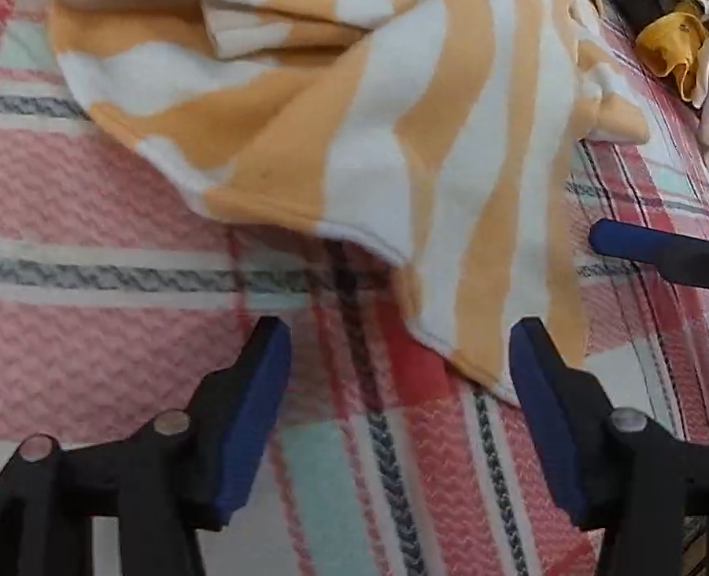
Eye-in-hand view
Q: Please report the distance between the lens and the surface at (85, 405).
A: 10.1cm
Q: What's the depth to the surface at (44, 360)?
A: 9.9cm
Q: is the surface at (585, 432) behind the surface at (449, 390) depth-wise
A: no
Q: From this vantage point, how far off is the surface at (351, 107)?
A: 14.4cm
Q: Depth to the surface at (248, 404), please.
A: 9.3cm
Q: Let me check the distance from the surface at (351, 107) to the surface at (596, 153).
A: 20.9cm
